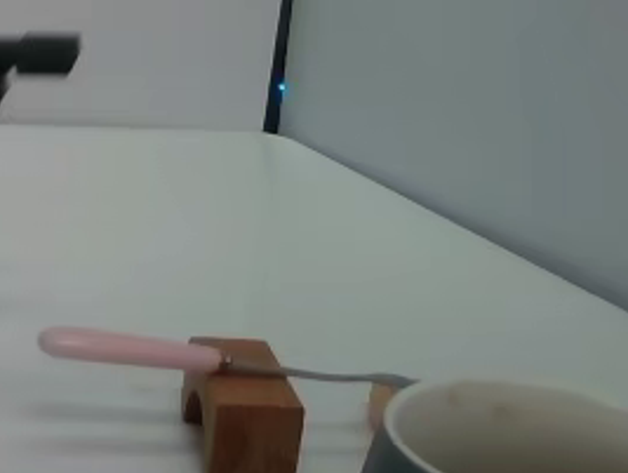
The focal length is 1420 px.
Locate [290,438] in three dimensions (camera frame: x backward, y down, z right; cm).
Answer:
(-46.6, 6.6, -0.8)

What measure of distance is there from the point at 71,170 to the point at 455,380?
0.511m

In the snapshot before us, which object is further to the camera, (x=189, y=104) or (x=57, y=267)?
(x=189, y=104)

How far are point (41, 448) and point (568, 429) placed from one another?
0.646 feet

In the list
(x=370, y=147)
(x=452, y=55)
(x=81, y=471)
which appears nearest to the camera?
(x=81, y=471)

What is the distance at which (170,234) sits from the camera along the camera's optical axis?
0.731 metres

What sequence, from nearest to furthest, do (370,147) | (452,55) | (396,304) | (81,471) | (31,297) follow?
(81,471)
(31,297)
(396,304)
(452,55)
(370,147)

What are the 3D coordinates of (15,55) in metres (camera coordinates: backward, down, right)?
(-0.520, -0.065, -0.107)

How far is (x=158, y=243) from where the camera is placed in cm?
71.1

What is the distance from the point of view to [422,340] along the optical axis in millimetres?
633

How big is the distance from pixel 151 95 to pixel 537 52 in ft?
0.951

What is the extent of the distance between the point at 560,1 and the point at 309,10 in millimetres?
250

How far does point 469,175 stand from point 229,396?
0.396 metres

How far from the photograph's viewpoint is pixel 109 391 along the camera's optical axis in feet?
1.726

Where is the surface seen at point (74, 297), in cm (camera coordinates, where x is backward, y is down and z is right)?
(-61.6, 2.6, -10.3)

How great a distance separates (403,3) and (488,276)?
0.215 m

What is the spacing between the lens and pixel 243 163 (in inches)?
35.60

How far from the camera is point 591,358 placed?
2.108 feet

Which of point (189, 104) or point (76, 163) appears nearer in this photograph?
point (76, 163)

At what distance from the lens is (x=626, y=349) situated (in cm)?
66.1

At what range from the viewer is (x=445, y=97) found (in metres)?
0.847

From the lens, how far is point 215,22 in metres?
0.955

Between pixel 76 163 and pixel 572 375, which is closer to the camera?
pixel 572 375
